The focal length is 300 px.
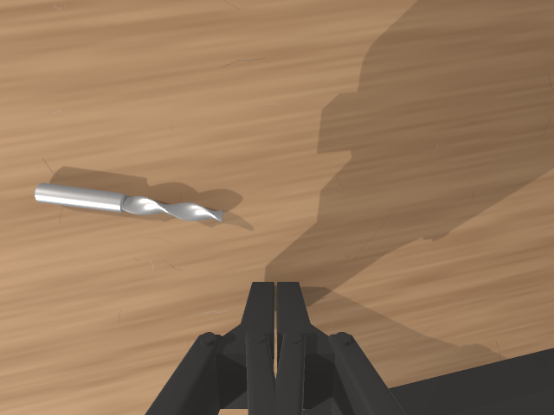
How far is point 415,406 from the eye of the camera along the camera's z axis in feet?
3.140

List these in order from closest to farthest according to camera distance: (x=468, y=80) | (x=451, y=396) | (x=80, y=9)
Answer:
(x=80, y=9) → (x=468, y=80) → (x=451, y=396)

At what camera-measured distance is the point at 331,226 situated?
13.2cm

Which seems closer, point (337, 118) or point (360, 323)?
point (337, 118)

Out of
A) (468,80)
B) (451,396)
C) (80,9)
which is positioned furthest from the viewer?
(451,396)

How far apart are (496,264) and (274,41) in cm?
14.5

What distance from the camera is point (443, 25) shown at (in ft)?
0.397

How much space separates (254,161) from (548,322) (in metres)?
0.175

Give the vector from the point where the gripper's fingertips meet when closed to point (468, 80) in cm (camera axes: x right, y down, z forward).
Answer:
(8.2, -9.6, -0.4)

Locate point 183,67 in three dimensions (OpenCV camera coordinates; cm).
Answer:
(-3.5, -5.3, 11.3)

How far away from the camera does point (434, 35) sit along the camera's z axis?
0.398 ft

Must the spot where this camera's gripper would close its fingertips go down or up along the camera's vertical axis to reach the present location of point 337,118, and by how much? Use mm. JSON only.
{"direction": "up", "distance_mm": 79}

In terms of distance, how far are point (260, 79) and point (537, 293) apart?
172mm

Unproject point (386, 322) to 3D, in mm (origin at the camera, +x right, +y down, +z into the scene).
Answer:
(53, 56, 146)

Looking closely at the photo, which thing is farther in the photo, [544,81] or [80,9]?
[544,81]

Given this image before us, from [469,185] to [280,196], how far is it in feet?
0.285

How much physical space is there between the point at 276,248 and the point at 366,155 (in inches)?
2.20

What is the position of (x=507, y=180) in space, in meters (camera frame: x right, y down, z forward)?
(0.107, -0.013, 0.138)

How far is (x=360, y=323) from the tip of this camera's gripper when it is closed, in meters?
0.045

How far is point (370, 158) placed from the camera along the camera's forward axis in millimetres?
128

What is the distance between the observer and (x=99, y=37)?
0.353ft

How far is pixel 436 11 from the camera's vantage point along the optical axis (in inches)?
4.71

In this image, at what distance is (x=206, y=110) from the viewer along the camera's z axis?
0.383ft

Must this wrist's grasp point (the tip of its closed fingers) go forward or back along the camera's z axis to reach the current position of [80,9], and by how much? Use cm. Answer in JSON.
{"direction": "back", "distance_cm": 2.5}

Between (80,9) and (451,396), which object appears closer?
(80,9)

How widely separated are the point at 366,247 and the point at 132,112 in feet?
0.369

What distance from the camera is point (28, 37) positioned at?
10.5 cm
